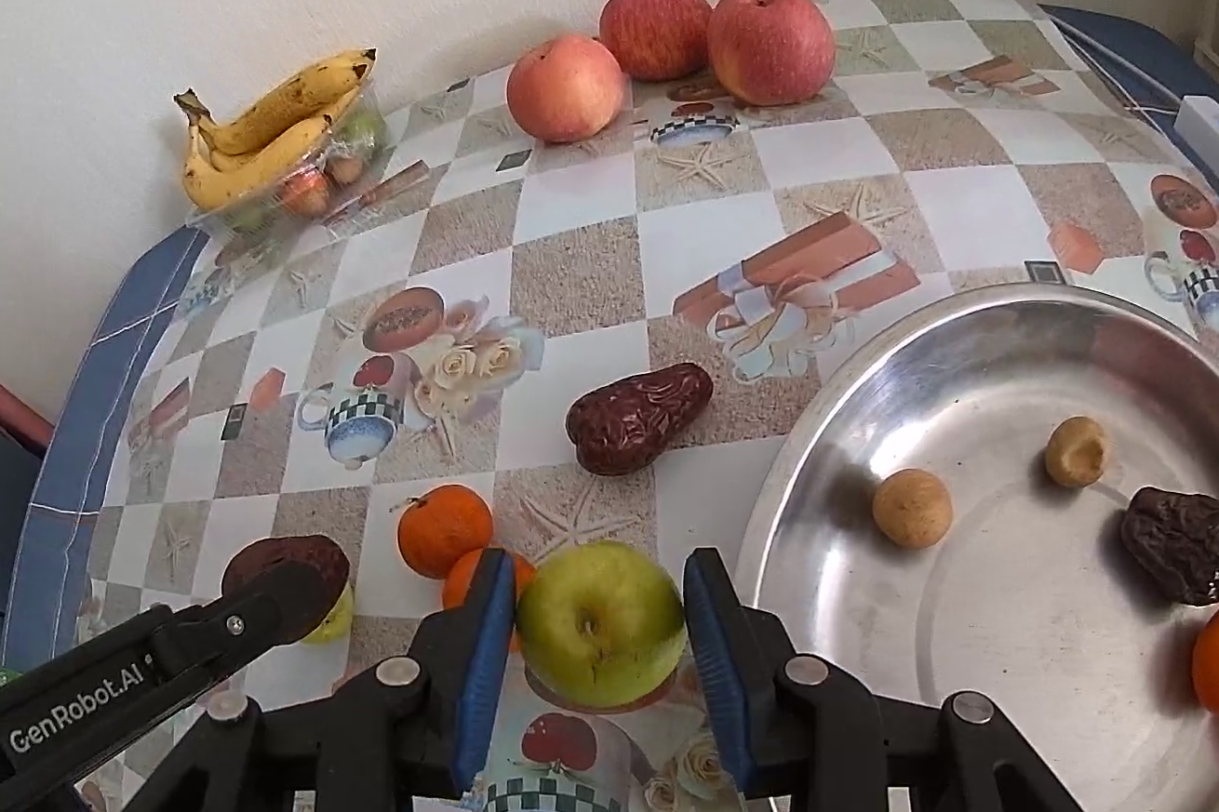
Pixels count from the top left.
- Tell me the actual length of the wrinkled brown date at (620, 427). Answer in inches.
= 2.1
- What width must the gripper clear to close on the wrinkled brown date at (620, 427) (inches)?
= 1.1
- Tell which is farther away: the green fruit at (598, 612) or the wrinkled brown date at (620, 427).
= wrinkled brown date
